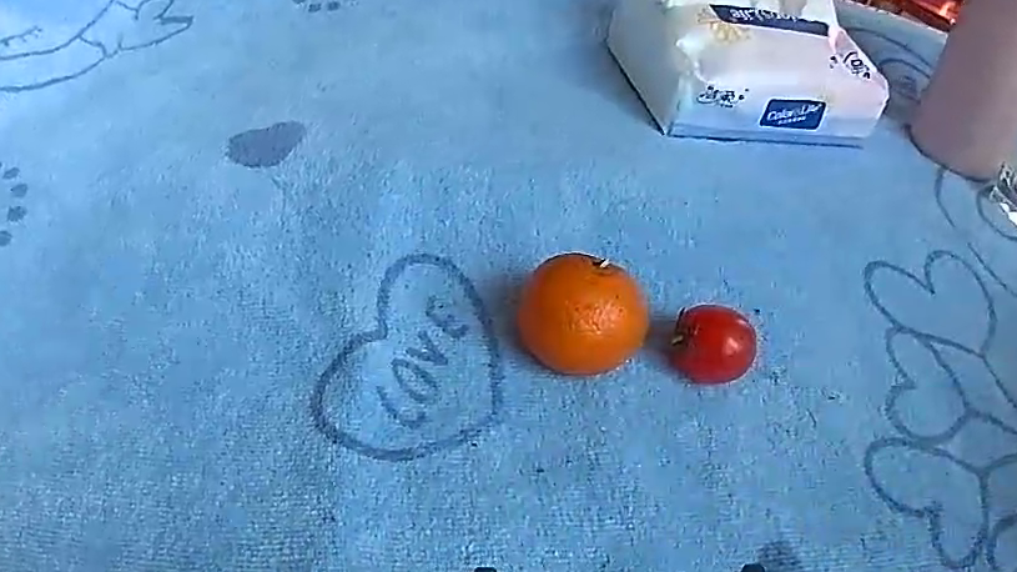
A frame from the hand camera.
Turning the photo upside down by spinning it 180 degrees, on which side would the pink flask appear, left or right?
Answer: left
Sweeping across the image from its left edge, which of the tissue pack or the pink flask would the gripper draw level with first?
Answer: the tissue pack
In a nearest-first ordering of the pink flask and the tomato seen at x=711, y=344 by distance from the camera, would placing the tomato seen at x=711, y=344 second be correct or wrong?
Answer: wrong
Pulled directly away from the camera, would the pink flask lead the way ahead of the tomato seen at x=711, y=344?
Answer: yes
